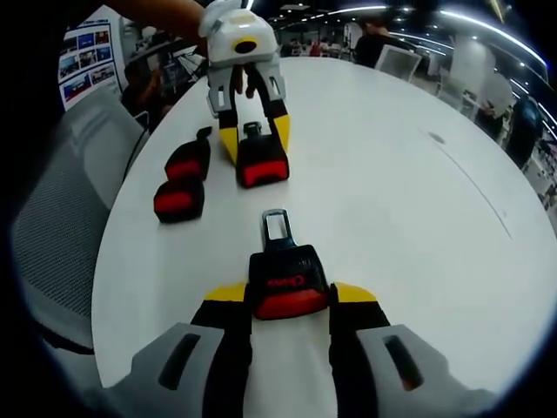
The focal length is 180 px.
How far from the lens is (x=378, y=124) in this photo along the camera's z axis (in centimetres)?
29.0

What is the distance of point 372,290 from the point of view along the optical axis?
0.12 meters

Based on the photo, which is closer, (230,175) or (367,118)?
(230,175)

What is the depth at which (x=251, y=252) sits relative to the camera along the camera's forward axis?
148mm

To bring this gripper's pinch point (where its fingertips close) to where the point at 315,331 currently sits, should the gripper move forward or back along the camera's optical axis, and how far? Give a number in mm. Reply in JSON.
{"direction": "back", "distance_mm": 21}

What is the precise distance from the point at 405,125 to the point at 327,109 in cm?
16.8

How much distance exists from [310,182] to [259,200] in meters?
0.06

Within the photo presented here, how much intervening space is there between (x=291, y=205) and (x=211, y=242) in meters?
0.08

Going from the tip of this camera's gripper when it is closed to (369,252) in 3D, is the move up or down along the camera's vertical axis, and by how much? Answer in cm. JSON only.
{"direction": "up", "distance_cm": 2.3}

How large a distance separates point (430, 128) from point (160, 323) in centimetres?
55.9

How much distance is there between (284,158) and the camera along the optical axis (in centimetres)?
18.5

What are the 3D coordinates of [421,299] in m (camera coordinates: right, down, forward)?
(0.113, 0.077, 0.106)

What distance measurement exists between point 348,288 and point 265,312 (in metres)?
0.05

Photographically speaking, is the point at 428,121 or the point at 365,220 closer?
the point at 365,220

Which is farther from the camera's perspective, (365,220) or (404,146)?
(404,146)

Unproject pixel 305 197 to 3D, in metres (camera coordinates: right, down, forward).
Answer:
(0.022, -0.009, 0.183)

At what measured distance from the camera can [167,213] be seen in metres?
0.16

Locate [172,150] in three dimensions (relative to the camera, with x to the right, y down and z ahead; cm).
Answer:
(-19.9, -10.0, 27.4)

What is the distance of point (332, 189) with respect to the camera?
18.8 centimetres

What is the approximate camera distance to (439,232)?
14.2 centimetres

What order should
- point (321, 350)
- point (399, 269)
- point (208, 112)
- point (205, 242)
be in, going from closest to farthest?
1. point (321, 350)
2. point (399, 269)
3. point (205, 242)
4. point (208, 112)

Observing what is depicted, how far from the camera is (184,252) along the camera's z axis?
150mm

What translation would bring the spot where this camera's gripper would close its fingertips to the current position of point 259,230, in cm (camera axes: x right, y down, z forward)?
(-2.6, -4.0, 3.6)

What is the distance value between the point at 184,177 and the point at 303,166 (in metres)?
0.14

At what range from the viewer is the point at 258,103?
0.38 metres

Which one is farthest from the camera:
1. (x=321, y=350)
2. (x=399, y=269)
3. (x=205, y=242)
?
(x=205, y=242)

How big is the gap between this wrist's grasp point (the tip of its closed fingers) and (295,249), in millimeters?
31
